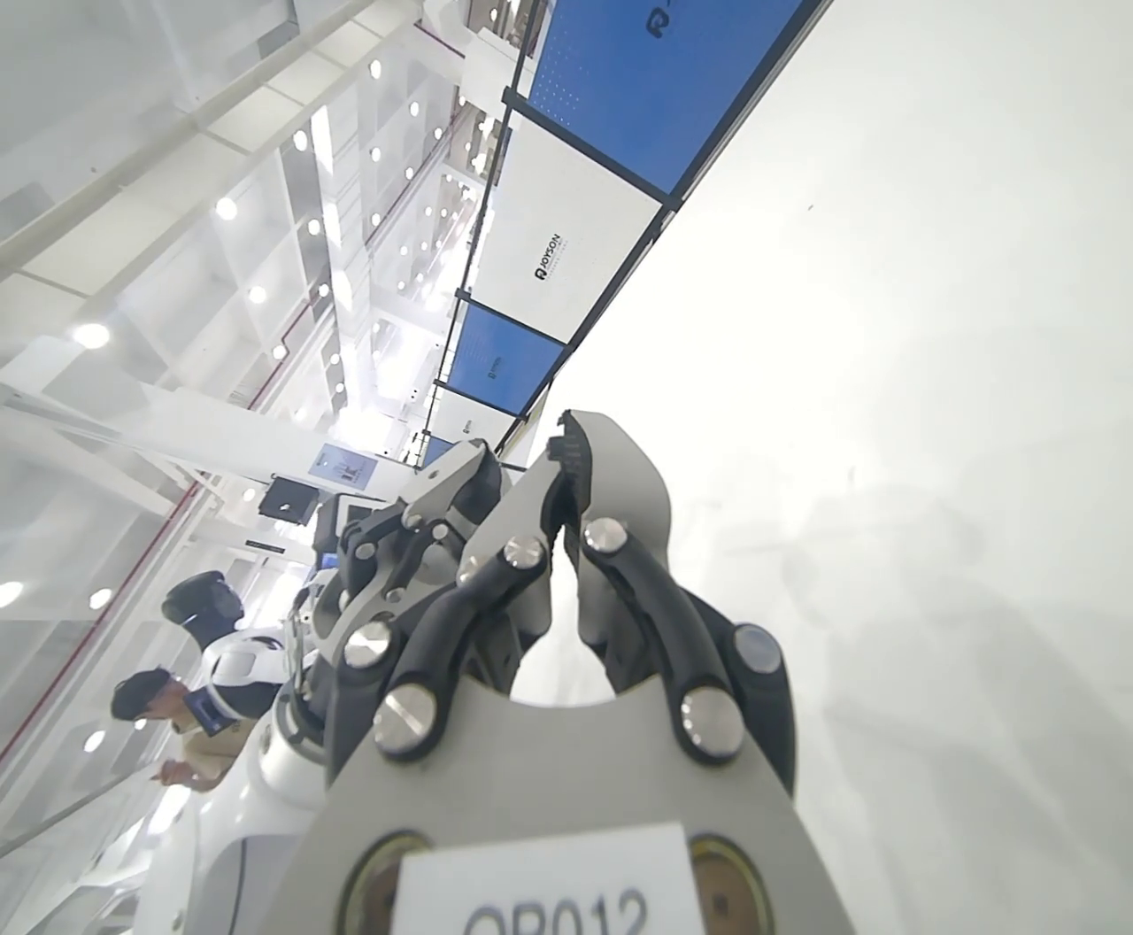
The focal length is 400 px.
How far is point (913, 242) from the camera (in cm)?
16.5
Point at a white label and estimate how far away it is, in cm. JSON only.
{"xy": [627, 881], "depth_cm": 4.4}
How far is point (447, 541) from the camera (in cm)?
20.5
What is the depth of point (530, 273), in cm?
273.1
